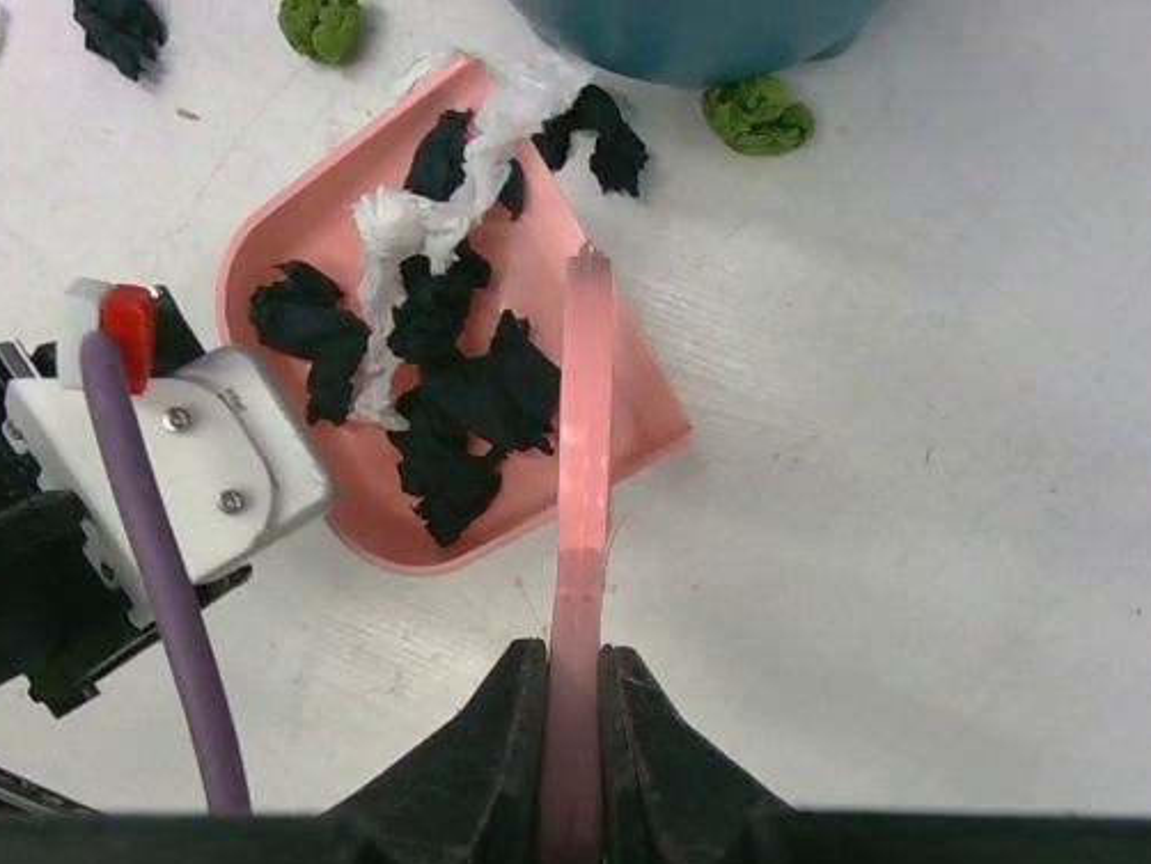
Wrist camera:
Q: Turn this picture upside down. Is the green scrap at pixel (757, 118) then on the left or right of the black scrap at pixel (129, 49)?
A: Left.
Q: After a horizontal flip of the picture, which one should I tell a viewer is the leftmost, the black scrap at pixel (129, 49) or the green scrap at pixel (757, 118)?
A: The green scrap.
